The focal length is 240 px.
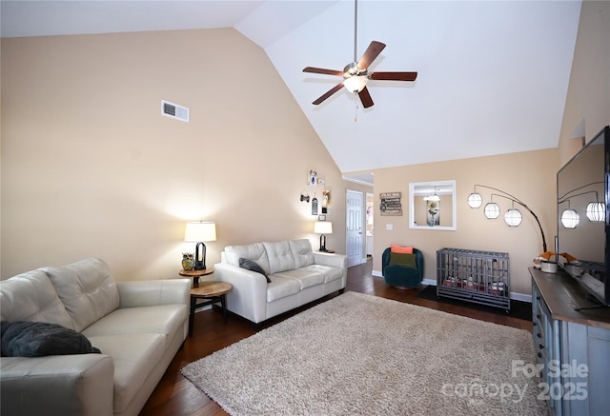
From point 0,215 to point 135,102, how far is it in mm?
1655

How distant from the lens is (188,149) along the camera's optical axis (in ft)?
11.1

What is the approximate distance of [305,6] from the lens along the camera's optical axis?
3.19m

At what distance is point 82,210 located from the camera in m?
2.51

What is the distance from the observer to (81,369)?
1.11m

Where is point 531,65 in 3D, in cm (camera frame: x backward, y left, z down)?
(-305, -284, -179)

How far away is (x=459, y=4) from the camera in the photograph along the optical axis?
9.02ft

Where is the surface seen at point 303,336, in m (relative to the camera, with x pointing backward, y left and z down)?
(-2.68, 0.02, 1.42)

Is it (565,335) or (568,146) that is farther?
(568,146)

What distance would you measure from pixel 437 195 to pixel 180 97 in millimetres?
5093

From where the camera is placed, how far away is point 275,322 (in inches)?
123

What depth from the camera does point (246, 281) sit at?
9.67ft

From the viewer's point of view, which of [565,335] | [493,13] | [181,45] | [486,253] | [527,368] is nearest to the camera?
[565,335]

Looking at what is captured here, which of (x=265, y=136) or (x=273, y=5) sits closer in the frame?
(x=273, y=5)

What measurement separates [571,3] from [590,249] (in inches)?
105

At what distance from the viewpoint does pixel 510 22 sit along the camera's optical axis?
9.05ft

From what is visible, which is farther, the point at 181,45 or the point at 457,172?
the point at 457,172

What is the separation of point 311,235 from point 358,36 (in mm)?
3660

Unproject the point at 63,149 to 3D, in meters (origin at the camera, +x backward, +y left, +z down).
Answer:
(-2.41, 2.40, -0.58)

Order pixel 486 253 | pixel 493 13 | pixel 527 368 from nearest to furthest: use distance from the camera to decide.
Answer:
pixel 527 368 < pixel 493 13 < pixel 486 253

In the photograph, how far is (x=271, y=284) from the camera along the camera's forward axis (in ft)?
10.3

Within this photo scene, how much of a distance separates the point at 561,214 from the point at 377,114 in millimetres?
2987

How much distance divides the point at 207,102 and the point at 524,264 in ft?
18.7
